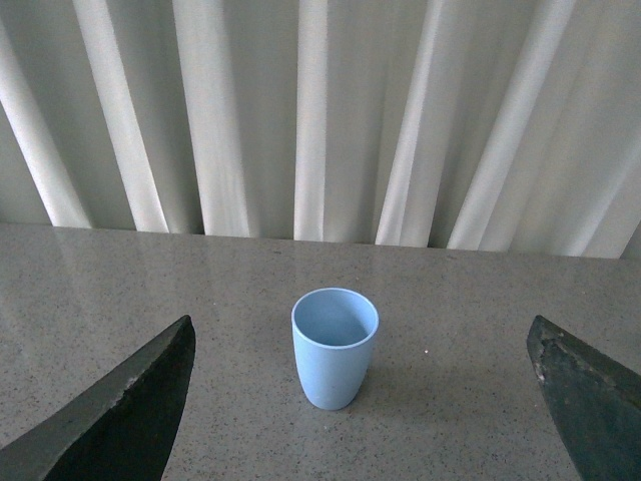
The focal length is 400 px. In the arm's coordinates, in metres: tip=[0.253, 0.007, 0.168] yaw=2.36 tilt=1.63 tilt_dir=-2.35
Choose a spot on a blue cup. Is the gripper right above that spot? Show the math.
Blue cup: pixel (335, 320)
Spot straight below the gripper: below the picture
Error right in the picture ≈ 0.013 m
Error up in the picture ≈ 0.251 m
Picture right, in the arm's axes = (cos(yaw), sin(yaw)) = (cos(2.36), sin(2.36)) = (-0.710, 0.704)
Picture up, in the arm's axes = (-sin(yaw), cos(yaw)) = (-0.704, -0.710)
Move = error right × picture right + error up × picture up = 0.013 × (-0.710, 0.704) + 0.251 × (-0.704, -0.710) = (-0.186, -0.169) m
New position = tip + move = (0.253, 0.007) + (-0.186, -0.169) = (0.067, -0.162) m
Length of the move = √((-0.186)² + (-0.169)²) = 0.251 m
Lined up (within 0.02 m)? 0.251 ≥ 0.02, so no
